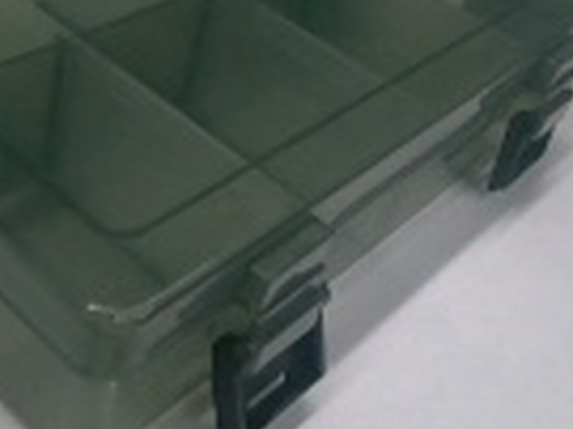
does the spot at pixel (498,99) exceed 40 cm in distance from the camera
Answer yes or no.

no

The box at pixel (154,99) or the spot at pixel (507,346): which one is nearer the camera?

the box at pixel (154,99)

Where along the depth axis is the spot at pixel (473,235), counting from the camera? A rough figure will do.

25 cm

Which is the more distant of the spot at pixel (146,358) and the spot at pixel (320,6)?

the spot at pixel (320,6)

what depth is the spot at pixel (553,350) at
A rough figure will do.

22 cm

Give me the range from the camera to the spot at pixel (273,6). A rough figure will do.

22 cm

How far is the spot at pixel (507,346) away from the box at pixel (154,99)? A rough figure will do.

10 cm

